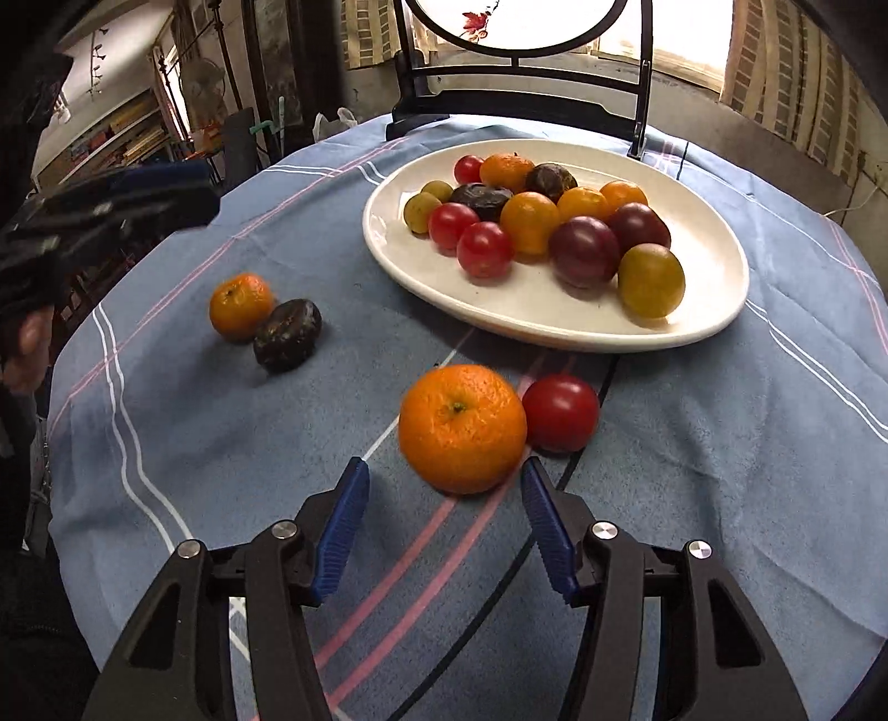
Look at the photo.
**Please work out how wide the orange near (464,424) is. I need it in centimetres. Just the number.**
4.2

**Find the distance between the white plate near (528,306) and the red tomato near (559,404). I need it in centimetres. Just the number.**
7.0

